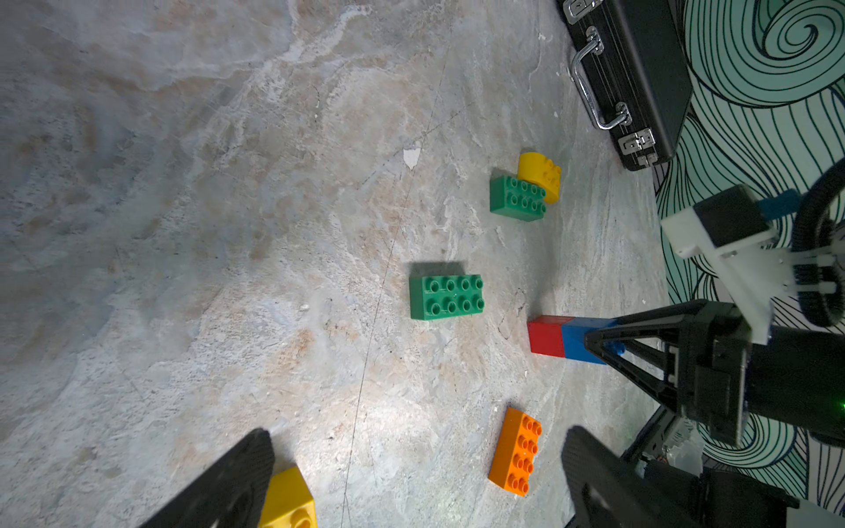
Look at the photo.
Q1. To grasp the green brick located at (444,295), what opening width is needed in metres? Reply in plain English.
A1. I'd estimate 0.031m.

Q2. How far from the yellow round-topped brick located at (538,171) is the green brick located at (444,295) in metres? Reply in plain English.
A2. Approximately 0.184m.

